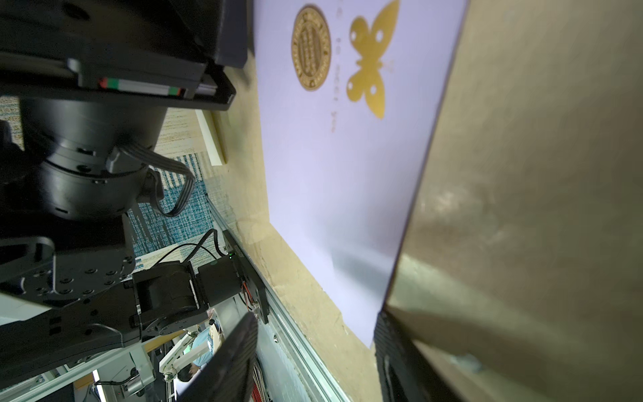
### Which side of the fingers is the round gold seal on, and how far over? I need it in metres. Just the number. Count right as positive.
-0.003

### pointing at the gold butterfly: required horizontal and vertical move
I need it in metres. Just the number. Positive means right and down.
+0.015, -0.096

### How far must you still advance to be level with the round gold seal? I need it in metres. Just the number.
0.037

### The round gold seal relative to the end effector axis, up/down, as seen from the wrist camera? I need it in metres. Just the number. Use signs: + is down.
-0.101

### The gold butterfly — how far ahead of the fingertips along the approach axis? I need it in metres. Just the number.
0.013

